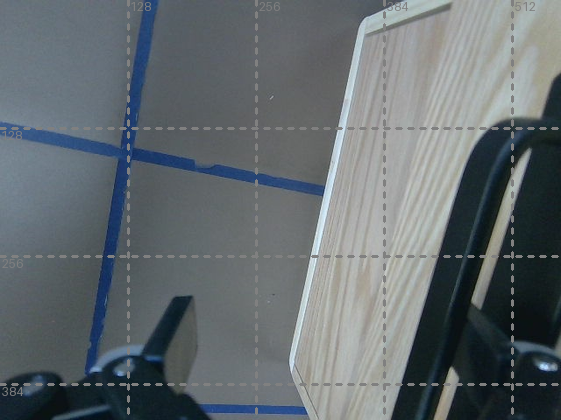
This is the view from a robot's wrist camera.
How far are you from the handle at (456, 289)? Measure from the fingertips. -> About 5.4 centimeters
